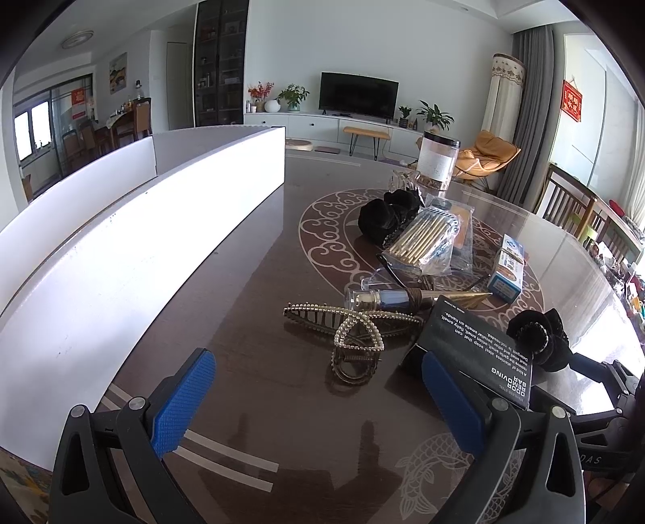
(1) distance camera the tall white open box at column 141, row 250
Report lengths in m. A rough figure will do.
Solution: Approximately 0.15 meters.
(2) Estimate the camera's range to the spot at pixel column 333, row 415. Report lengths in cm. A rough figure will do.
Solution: I'd say 14 centimeters.
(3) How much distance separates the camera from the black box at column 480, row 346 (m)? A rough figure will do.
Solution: It's 0.15 meters away.
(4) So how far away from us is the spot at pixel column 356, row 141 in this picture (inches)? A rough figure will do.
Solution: It's about 98 inches away.
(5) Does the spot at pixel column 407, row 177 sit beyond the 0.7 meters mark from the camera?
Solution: No.
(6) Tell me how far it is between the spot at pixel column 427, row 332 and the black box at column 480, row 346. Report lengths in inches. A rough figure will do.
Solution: Straight line: 2 inches.
